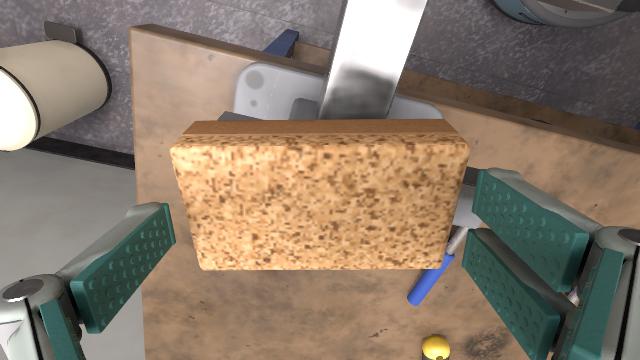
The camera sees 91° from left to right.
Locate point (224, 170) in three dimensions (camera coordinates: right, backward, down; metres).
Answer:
(-0.035, -0.117, -0.004)

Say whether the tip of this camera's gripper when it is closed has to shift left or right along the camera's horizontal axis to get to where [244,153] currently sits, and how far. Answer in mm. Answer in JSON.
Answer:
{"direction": "left", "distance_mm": 28}

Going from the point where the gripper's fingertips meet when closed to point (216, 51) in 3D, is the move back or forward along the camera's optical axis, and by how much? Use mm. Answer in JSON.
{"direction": "forward", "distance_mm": 112}

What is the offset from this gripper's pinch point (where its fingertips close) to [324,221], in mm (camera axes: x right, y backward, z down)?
(1, 1, 0)

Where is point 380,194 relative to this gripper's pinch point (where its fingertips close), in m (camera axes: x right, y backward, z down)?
(0.023, 0.007, -0.011)

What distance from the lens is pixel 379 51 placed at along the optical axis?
0.600 feet

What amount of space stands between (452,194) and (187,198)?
103 millimetres

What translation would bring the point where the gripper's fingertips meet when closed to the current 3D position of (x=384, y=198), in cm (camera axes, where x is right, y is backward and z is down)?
(2.5, 0.6, -0.9)

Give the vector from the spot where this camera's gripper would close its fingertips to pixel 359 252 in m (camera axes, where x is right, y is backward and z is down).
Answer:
(0.017, -0.008, 0.015)

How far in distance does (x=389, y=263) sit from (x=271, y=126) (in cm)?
7.8

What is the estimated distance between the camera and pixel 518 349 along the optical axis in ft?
1.401

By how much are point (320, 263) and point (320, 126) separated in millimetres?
60

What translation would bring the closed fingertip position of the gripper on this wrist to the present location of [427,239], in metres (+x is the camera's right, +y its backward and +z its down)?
(0.045, -0.004, 0.008)

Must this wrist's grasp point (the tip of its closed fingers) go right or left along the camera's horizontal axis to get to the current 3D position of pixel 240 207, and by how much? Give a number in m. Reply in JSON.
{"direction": "left", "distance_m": 0.032}

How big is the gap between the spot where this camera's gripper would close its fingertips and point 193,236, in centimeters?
5.4

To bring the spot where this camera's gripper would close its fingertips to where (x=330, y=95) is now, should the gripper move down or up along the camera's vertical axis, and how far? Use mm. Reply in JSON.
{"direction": "up", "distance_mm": 69}

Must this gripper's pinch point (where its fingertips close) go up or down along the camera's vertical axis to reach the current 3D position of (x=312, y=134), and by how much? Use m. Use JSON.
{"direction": "up", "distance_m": 0.034}

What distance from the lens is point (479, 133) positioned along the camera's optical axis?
27.4 cm

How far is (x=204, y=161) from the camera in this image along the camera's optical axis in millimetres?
115

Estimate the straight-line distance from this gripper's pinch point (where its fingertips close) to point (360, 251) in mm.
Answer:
23
